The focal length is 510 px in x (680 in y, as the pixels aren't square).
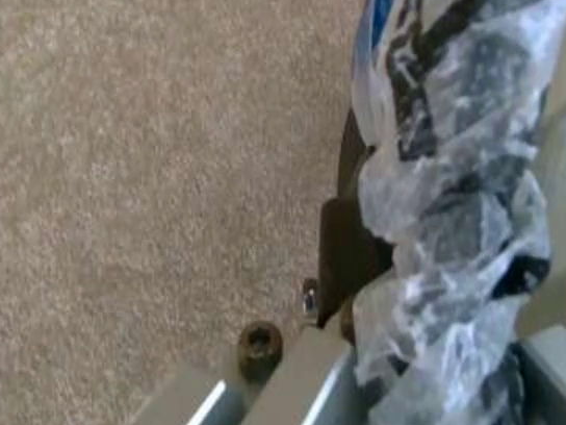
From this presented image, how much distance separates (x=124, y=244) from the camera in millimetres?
396

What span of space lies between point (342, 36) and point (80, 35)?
8.27 inches

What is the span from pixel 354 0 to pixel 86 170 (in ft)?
0.782

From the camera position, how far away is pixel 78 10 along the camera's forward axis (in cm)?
41.8

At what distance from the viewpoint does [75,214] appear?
1.307 feet

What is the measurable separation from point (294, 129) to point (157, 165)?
0.357ft

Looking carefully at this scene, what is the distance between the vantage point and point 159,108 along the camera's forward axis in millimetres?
409

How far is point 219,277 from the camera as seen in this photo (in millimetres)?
394

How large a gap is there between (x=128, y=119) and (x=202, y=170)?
0.065 meters

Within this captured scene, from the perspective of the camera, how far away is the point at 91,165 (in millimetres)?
403

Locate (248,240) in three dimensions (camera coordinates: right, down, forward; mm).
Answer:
(-26, 16, 397)

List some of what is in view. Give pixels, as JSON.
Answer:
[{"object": "clear liner bag", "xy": [457, 230]}]

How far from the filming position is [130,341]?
0.388 metres

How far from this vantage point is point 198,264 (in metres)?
0.395

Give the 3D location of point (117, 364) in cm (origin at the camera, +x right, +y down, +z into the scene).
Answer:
(-12.0, 8.3, 38.6)
